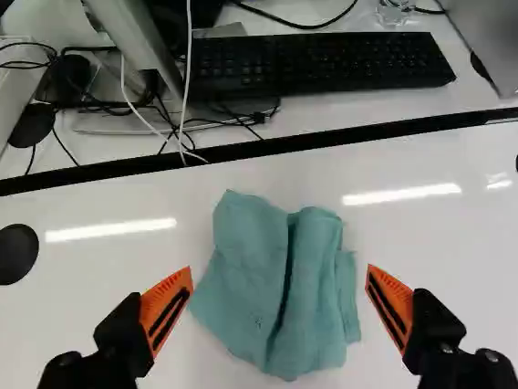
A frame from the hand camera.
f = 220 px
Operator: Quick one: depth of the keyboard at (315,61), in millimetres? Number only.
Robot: 352
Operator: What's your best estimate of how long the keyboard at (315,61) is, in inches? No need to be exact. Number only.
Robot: 17
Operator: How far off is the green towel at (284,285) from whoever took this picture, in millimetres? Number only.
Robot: 272
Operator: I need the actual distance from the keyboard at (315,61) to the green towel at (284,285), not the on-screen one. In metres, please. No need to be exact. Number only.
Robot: 0.35
